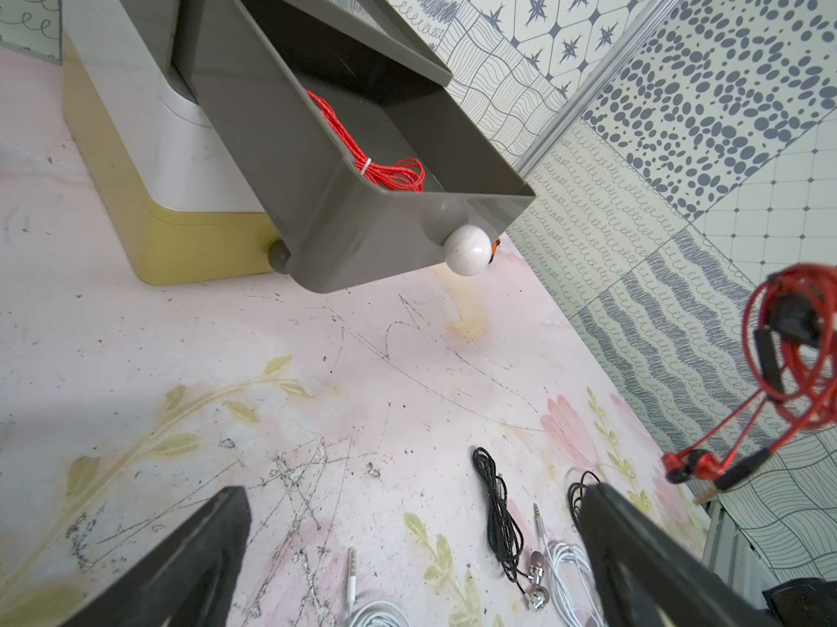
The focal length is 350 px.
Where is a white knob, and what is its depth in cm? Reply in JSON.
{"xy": [469, 245], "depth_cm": 20.1}
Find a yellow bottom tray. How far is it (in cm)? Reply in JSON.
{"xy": [182, 247], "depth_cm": 25.3}
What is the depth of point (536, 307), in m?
0.678
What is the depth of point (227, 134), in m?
0.170
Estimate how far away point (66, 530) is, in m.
0.173
